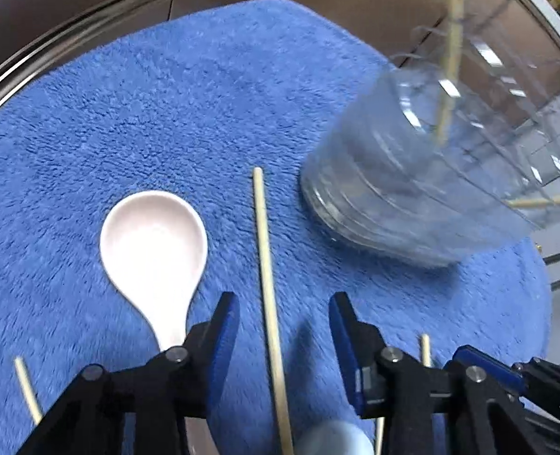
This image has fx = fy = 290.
### Depth to the blue mat at (x=148, y=119), please.
Approximately 6.4 inches

### Work out how far the point at (x=226, y=422) is from the camera's viewpoint.
Approximately 4.7 inches

### For the point at (x=329, y=226) and the white ceramic spoon at (x=155, y=246), which is farther from the camera?
The point at (x=329, y=226)

### Please report the distance between the lens and the point at (x=45, y=152).
Approximately 5.1 inches

